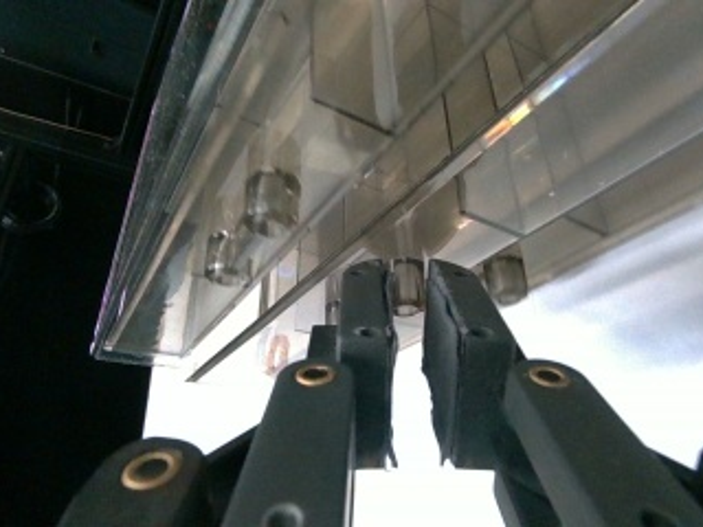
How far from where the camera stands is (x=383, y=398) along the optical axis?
0.242ft

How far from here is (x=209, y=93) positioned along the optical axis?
62mm

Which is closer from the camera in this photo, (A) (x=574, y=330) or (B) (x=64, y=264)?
(A) (x=574, y=330)

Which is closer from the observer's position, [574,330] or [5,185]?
[574,330]

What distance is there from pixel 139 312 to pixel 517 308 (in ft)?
0.35

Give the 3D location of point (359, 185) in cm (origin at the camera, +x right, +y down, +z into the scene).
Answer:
(0.1, -1.3, 7.9)

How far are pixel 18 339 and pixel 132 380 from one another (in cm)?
21.5

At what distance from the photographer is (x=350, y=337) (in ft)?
0.24

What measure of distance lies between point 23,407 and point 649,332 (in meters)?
1.00

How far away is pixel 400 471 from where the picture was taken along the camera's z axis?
176 millimetres

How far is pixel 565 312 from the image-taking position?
0.12 metres

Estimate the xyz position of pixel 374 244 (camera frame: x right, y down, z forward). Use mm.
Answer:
(5, -4, 94)

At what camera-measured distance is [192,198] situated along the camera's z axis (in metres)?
0.08

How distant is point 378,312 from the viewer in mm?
79

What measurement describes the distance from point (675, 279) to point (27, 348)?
1.04 metres

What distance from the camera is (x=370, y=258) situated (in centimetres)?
9.8

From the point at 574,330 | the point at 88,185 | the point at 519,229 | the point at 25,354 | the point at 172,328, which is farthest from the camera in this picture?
the point at 88,185
